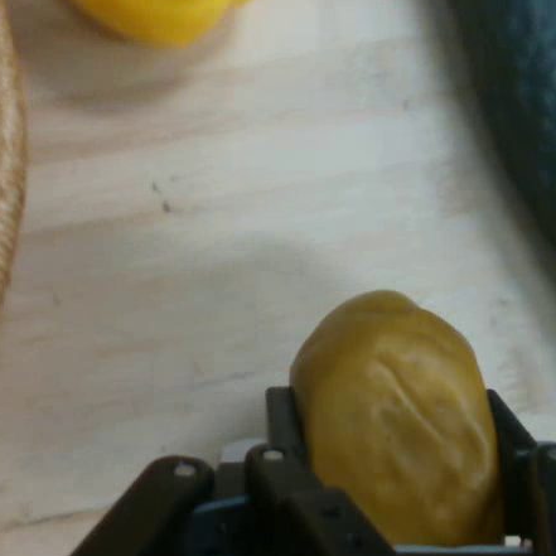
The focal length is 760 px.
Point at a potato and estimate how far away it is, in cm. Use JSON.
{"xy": [400, 410], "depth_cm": 15.4}
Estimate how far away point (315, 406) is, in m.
0.16
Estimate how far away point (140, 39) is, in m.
0.27
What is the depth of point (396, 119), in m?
0.28
